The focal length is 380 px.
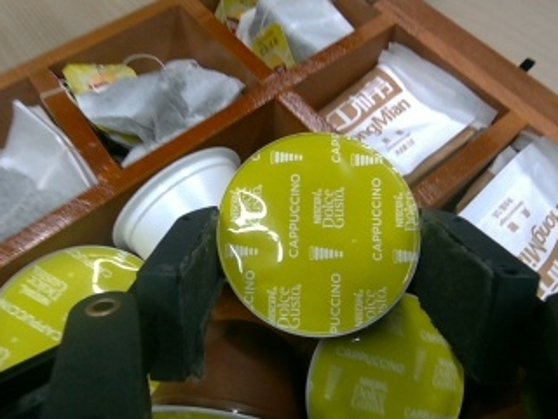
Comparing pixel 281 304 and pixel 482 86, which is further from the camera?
pixel 482 86

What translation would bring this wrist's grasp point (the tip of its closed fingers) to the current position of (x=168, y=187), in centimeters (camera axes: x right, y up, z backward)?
(-4.5, 1.3, -0.7)

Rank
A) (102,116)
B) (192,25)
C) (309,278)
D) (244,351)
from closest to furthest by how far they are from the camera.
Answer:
(309,278)
(244,351)
(102,116)
(192,25)

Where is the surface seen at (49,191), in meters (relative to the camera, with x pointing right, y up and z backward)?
(-0.081, 0.006, -0.135)

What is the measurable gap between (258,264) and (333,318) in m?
0.02

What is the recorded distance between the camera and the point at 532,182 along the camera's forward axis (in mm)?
131

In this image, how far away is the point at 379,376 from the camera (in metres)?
0.10

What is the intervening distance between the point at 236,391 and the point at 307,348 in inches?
1.08

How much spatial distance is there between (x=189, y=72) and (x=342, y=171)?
0.09 m

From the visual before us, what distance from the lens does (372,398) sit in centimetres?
9.8

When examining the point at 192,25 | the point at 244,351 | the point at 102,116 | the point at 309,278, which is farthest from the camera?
the point at 192,25

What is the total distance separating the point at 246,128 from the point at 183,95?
28 mm

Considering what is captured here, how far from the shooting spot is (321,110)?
0.514 feet

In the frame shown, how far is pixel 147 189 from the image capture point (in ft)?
0.39

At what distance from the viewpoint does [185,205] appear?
0.12 meters

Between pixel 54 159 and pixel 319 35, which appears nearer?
pixel 54 159

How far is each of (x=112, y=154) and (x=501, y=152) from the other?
140 mm

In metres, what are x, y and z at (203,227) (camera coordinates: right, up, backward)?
(-0.016, -0.004, -0.082)

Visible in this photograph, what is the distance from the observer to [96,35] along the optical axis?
147 millimetres

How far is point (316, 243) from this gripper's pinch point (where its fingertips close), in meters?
0.03

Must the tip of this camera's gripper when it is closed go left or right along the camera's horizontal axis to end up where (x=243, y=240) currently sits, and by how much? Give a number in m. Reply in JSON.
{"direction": "left", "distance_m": 0.018}

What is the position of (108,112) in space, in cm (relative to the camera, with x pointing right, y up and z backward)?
(-5.7, 3.2, -12.7)

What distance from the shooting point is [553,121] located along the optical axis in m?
0.13

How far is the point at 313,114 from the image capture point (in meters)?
0.13

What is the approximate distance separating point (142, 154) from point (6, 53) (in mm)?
145

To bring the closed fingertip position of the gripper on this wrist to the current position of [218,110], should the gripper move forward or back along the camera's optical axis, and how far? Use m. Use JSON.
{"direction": "forward", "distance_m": 0.030}

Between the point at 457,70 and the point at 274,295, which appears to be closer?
the point at 274,295
